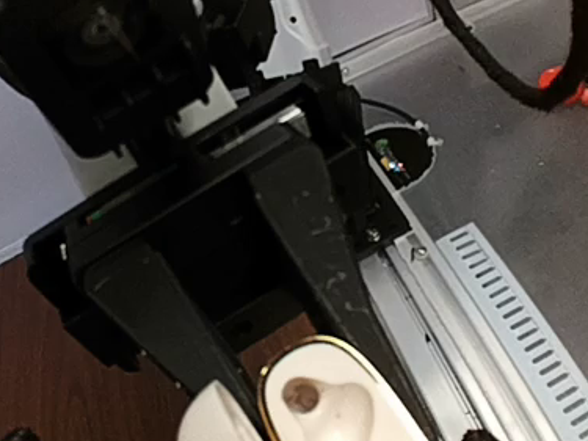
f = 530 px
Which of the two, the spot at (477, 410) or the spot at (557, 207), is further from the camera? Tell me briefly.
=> It's the spot at (557, 207).
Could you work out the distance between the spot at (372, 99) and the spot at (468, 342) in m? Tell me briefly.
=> I'd say 0.326 m.
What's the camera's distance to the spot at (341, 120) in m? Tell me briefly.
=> 0.153 m or so.
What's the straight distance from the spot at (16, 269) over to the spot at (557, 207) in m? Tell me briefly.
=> Approximately 0.639 m.
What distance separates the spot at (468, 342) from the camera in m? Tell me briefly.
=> Somewhere near 0.385 m.
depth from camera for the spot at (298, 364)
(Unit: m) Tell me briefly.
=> The spot at (298, 364) sits about 0.095 m away.
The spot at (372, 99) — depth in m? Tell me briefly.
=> Estimated at 0.607 m.
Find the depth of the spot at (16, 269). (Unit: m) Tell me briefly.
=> It's roughly 0.634 m from the lens.
